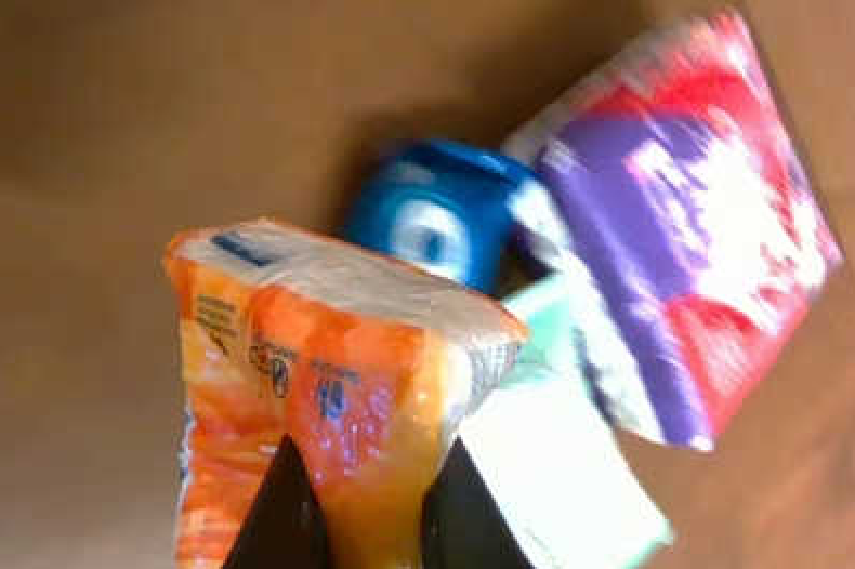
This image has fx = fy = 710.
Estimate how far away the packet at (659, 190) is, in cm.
27.8
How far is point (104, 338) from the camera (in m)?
0.215
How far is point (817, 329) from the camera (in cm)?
40.3
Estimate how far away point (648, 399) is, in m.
0.269
